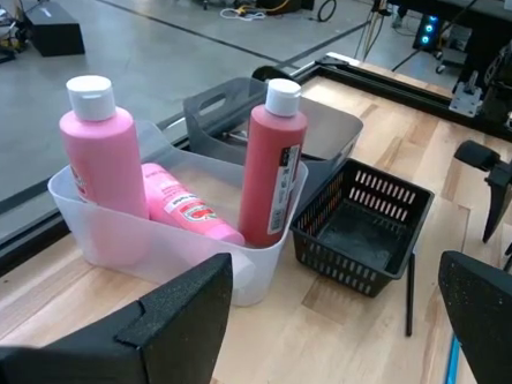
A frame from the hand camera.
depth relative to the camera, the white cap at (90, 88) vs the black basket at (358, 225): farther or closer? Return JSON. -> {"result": "closer"}
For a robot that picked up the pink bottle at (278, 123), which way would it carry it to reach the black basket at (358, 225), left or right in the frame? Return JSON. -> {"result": "right"}
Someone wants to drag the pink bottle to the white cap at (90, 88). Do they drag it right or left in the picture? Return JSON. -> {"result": "left"}
